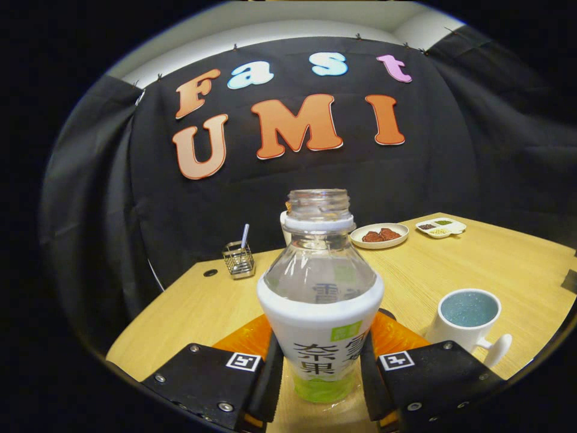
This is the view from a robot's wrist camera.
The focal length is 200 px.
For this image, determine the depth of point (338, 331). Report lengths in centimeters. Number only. 7.0
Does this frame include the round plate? yes
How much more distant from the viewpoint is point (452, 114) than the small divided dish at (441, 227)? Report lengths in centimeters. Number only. 16.7
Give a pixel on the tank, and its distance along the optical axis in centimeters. no tank visible
